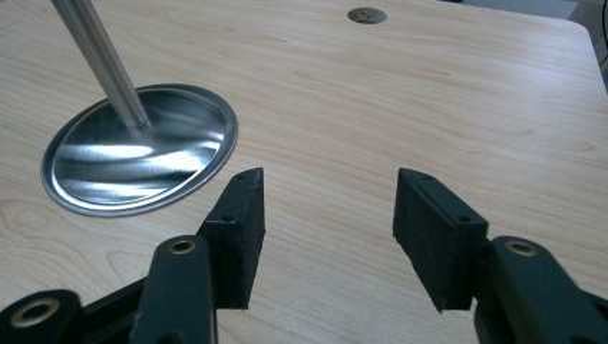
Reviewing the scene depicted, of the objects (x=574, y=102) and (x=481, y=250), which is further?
(x=574, y=102)

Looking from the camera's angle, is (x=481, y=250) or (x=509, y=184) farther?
(x=509, y=184)

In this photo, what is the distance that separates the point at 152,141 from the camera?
0.23 meters

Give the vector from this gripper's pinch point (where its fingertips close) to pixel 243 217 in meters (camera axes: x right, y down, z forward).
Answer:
(-0.023, 0.004, -0.037)

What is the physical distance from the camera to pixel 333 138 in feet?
0.82

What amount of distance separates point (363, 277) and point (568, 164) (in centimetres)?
18.4

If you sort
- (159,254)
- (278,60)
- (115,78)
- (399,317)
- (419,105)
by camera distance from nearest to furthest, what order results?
(159,254) < (399,317) < (115,78) < (419,105) < (278,60)

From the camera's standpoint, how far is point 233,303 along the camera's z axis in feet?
0.25

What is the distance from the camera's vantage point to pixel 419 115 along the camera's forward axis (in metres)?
0.27

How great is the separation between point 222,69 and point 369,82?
147 mm

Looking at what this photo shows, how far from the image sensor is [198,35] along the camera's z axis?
0.36m

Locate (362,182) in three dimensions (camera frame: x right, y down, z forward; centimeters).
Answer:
(4.1, 0.8, 21.9)

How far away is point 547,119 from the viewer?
0.861 feet

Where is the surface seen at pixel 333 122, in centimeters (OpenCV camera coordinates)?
(2.5, -4.1, 26.2)

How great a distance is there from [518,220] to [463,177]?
4.3 centimetres

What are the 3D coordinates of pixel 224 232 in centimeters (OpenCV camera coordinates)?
(-1.8, 1.4, 7.2)

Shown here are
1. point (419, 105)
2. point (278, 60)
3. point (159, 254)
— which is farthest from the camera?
point (278, 60)

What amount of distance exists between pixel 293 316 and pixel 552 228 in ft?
0.56

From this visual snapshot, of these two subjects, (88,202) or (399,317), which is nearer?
(399,317)

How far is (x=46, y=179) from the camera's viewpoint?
21.9 cm

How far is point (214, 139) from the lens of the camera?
0.793ft

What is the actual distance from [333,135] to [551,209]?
0.514ft

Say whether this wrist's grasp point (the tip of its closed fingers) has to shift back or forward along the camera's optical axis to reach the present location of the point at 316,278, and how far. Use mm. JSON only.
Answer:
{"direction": "forward", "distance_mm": 62}

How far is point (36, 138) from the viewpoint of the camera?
252 millimetres

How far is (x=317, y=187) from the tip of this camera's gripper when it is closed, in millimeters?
105

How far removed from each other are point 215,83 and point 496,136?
251 millimetres

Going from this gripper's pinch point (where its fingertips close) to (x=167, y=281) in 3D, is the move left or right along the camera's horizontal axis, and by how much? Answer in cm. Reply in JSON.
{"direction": "left", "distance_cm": 3.4}
